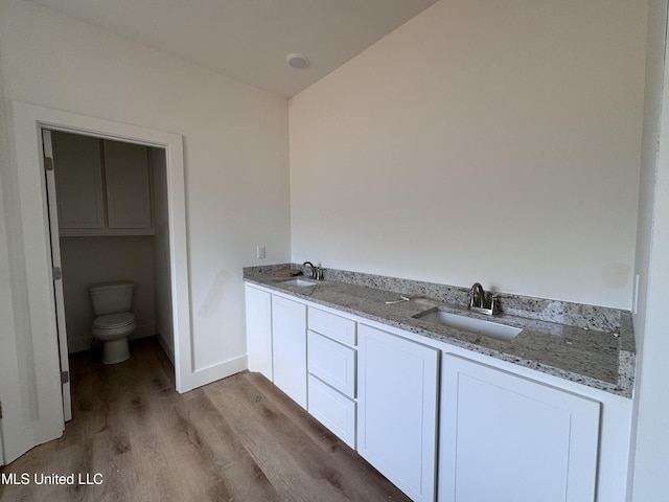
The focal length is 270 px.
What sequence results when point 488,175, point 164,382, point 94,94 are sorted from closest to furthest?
point 488,175 < point 94,94 < point 164,382

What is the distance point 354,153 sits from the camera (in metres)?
2.12

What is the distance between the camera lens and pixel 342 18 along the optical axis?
66.6 inches

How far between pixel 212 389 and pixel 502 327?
221 centimetres

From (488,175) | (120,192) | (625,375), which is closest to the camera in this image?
(625,375)

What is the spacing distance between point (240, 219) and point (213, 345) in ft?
3.75

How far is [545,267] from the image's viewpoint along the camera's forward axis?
1271 mm

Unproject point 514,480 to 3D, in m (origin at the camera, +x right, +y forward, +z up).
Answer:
(0.62, 0.93, -0.79)

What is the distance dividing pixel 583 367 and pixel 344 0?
207cm

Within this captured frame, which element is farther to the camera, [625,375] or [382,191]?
[382,191]

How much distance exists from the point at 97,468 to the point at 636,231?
2.83 metres

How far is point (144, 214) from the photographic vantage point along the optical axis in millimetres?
3158

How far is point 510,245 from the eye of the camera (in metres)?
1.37

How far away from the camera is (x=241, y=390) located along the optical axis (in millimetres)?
2244

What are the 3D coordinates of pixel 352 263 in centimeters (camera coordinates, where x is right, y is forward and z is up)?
(15, 220, -10)

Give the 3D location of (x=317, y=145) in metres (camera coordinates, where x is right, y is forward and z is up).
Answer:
(-0.16, 2.44, 0.95)

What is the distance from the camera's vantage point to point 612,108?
3.53ft

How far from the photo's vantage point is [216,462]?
153 centimetres

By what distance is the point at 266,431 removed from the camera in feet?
5.83

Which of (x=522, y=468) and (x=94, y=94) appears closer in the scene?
(x=522, y=468)

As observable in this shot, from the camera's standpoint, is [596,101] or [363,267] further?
[363,267]

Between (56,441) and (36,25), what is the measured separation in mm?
2503

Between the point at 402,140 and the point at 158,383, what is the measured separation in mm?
2787
